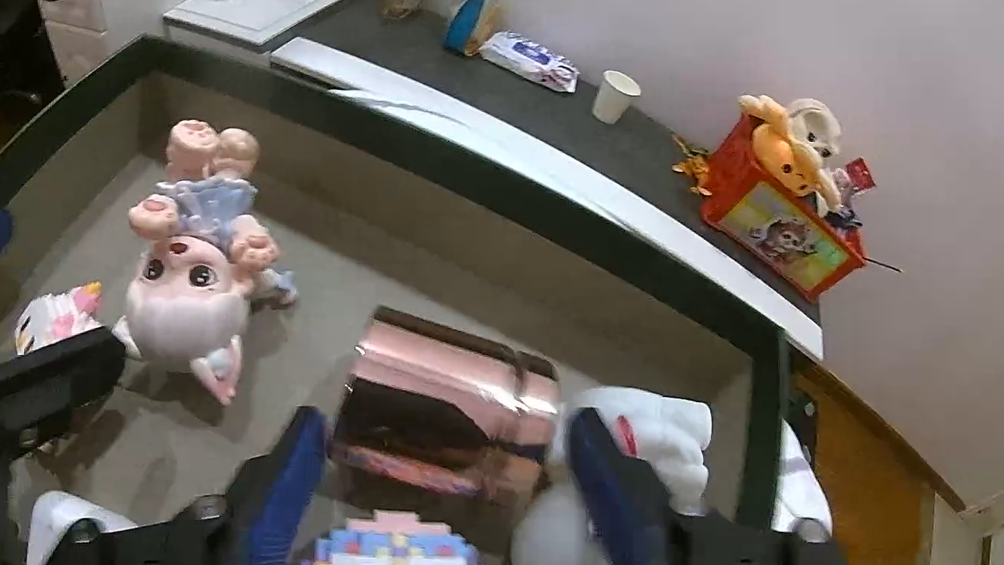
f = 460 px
Would the robot find the rose-gold cylinder narrow enough for its fingers, which open to 0.02 m? Answer: No
Which way across the photo must the rose-gold cylinder be dragged so that it reaches the doll? Answer right or left. Answer: Left
To land on the rose-gold cylinder, should the doll move up or down on screen? Answer: Down
